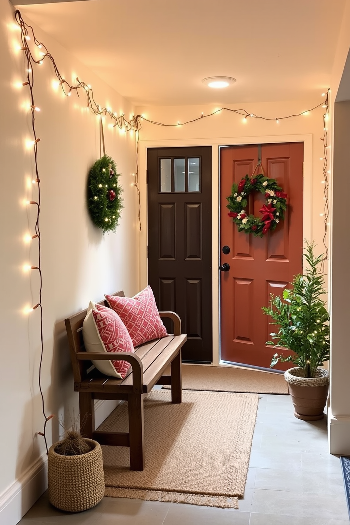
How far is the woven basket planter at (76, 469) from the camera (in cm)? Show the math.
Opposite edges: (75, 432), (75, 512)
Physical size ~ 37.7 cm
Size in pixels = 512 - 432 = 80 px
Focal length ~ 530 px
Distance from the camera = focal length * physical size / size in pixels = 530 * 37.7 / 80 = 249.8 cm
